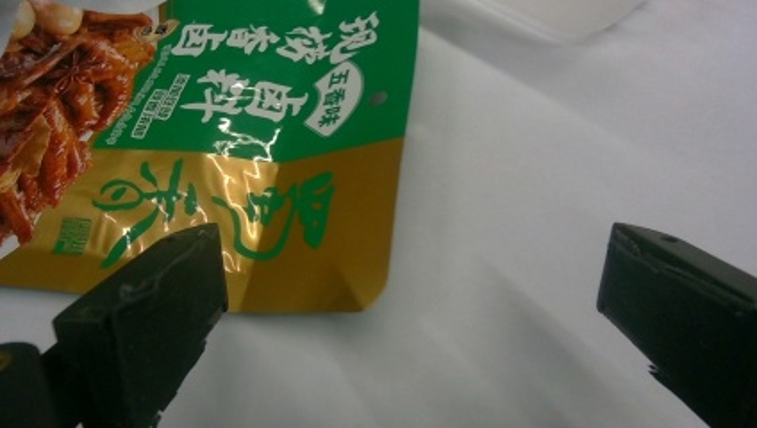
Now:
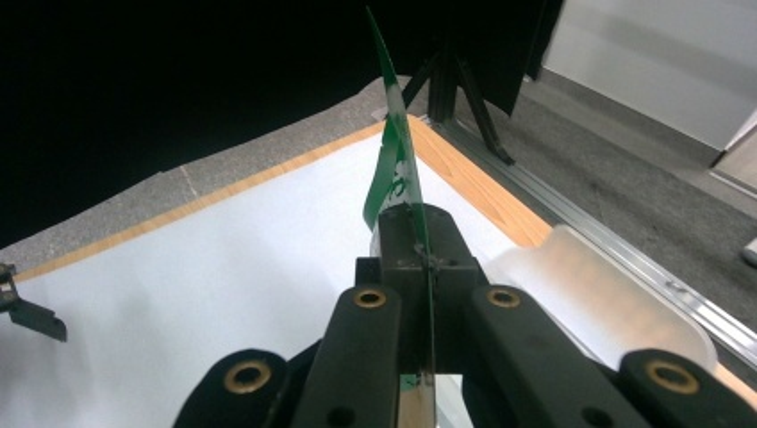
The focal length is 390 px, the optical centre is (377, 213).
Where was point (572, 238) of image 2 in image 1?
out of view
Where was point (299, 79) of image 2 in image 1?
out of view
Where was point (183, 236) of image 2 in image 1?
out of view
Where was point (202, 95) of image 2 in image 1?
out of view
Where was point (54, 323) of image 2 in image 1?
out of view
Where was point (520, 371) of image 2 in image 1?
on the gripper
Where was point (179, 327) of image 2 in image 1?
out of view
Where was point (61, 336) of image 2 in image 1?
out of view
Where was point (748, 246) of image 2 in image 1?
out of view
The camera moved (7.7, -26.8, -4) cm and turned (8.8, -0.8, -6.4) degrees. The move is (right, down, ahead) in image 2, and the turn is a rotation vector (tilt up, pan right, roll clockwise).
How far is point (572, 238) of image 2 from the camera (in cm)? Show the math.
Match in image 1: out of view, so can't triangulate
Depth by eye ≈ 29.0 cm
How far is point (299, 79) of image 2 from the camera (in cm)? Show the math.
Match in image 1: out of view, so can't triangulate
Depth by eye ≈ 133.3 cm
